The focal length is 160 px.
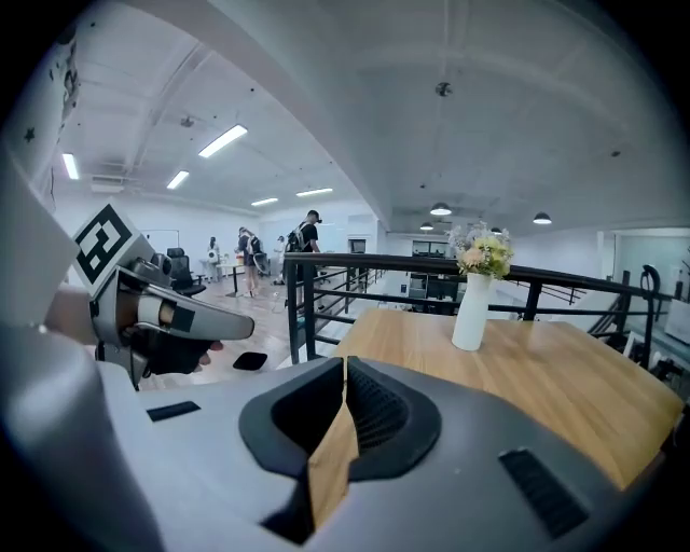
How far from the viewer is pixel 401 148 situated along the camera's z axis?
266.0 cm

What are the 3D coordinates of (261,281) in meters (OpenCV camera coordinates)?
(-2.500, 0.122, 4.452)

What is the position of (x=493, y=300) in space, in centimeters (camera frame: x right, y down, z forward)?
(531.9, 81.7, 470.0)

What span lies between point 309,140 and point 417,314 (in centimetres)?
412.1

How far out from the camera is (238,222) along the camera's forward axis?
5051mm

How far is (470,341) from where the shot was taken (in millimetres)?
405

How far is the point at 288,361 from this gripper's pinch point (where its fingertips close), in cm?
143.0

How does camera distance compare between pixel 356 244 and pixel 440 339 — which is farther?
pixel 356 244

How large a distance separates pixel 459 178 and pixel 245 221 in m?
6.92

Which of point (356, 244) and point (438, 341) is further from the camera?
point (356, 244)

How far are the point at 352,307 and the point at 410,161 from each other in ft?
11.05

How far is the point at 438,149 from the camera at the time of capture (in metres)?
2.50

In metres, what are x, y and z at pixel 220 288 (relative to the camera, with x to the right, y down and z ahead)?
(-3.445, 0.290, 3.789)

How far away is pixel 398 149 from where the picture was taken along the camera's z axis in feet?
8.88

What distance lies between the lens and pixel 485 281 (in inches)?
14.67

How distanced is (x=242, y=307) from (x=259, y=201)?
4512mm

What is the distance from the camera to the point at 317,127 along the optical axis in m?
1.14

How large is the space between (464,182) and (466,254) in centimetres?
474.6

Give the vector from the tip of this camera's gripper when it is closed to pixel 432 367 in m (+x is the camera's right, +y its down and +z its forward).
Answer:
(0.225, 0.174, 0.247)

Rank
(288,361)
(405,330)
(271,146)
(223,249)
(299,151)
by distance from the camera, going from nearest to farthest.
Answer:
(405,330) < (288,361) < (271,146) < (299,151) < (223,249)

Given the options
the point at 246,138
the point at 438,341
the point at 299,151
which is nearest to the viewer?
the point at 438,341

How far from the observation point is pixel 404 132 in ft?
7.34

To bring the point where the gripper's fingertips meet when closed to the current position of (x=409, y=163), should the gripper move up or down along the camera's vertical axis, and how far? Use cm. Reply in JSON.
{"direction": "up", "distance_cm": 263.4}

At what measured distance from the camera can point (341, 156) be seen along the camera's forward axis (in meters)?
1.64

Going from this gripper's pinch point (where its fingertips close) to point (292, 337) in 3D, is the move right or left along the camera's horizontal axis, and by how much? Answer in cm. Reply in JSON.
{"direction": "left", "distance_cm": 41.2}

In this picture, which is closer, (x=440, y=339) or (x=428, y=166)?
(x=440, y=339)

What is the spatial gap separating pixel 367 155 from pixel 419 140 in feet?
4.14
